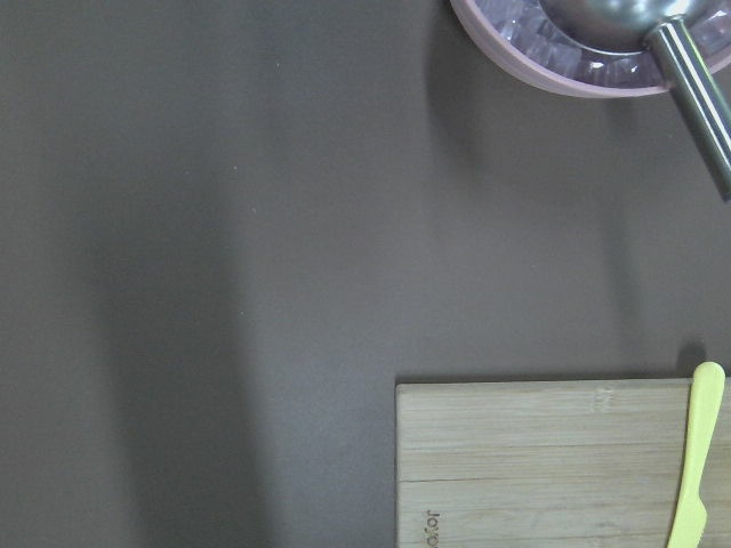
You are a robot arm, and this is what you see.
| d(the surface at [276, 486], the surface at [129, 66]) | 31 centimeters. |
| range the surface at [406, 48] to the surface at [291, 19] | 8 centimeters. |
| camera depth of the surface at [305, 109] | 36 centimeters. |
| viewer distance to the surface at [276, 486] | 38 centimeters. |
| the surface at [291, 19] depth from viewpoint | 35 centimeters. |
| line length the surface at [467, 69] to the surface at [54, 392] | 36 centimeters. |
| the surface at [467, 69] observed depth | 36 centimeters. |
